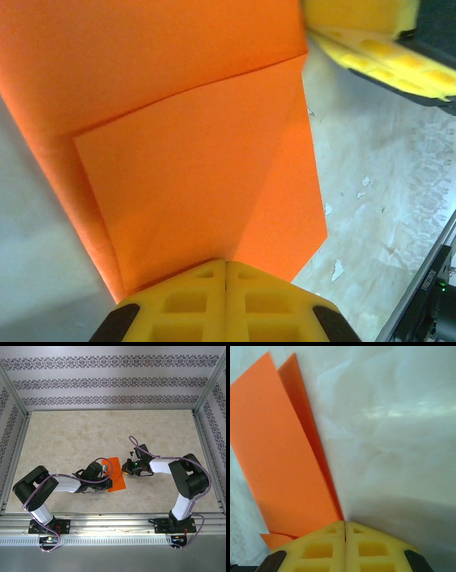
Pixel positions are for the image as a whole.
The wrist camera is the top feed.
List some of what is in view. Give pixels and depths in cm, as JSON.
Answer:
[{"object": "sheet", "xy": [193, 157], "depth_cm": 7.9}, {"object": "rail", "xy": [427, 285], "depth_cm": 32.3}]

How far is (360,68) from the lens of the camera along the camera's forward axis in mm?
114

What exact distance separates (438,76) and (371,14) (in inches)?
1.16

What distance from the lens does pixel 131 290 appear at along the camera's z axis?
2.87 inches

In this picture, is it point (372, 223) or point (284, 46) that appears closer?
point (284, 46)

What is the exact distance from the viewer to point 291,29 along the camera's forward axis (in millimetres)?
98

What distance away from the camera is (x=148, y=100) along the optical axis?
0.068 meters

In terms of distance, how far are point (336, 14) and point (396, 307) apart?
0.912ft

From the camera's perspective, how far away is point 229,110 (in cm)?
8.6

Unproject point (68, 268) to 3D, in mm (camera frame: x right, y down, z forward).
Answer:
(-35, 22, 63)

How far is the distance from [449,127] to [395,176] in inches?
7.17

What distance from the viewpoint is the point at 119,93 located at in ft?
0.208

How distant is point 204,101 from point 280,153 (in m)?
0.040

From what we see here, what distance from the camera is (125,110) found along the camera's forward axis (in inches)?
2.55

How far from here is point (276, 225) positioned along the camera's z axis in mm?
112

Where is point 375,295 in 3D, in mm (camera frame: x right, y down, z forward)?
(117, 94, 213)

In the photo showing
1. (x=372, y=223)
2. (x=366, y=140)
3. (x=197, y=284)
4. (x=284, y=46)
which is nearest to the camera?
(x=197, y=284)

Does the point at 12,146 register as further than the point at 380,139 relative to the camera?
No
